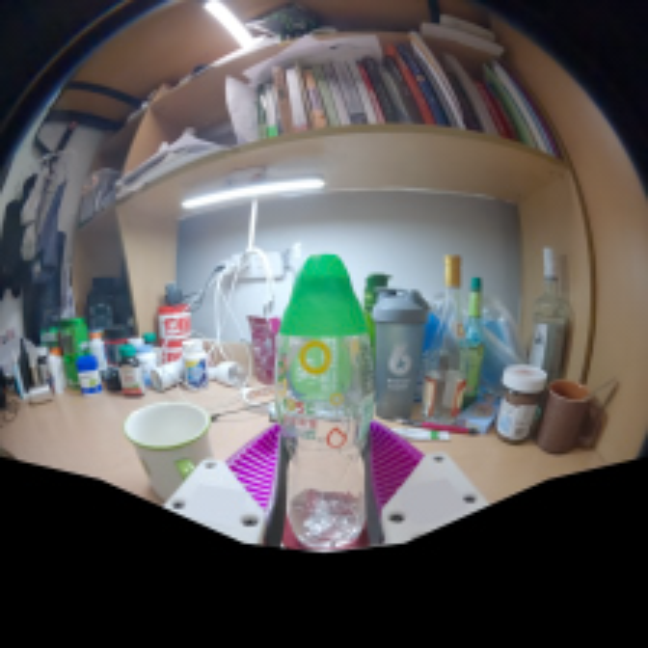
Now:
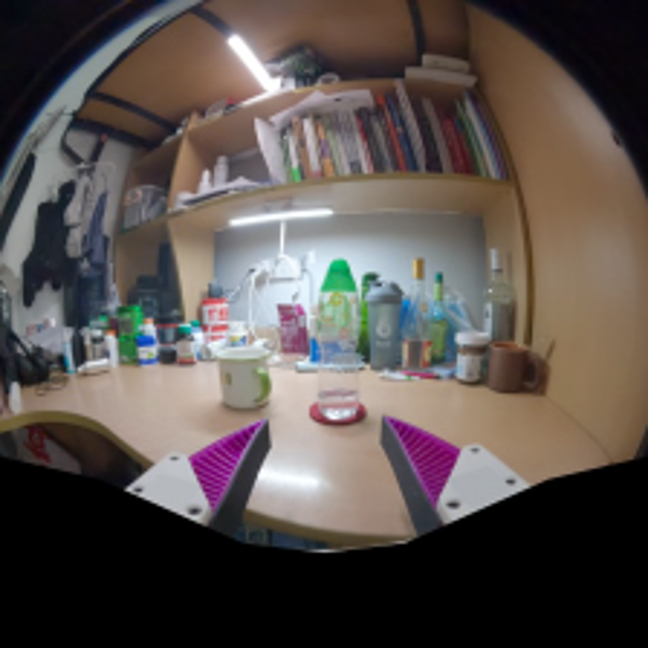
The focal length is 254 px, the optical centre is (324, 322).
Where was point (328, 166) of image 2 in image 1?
[318, 118]
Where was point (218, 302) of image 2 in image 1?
[176, 310]
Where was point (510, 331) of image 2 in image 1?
[562, 361]
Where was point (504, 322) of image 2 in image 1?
[558, 350]
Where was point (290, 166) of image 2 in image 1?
[266, 125]
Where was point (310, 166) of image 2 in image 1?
[293, 119]
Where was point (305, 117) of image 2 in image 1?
[289, 67]
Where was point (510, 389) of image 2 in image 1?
[564, 448]
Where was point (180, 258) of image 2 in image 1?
[131, 255]
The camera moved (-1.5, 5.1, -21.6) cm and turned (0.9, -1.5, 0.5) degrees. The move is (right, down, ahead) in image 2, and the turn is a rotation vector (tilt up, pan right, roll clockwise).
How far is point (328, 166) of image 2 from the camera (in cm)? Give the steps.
Match in image 1: (318, 118)
Lens distortion: too large to triangulate
Depth ≈ 53.7 cm
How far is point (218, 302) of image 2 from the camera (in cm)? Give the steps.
Match in image 1: (176, 310)
Lens distortion: too large to triangulate
Depth ≈ 81.8 cm
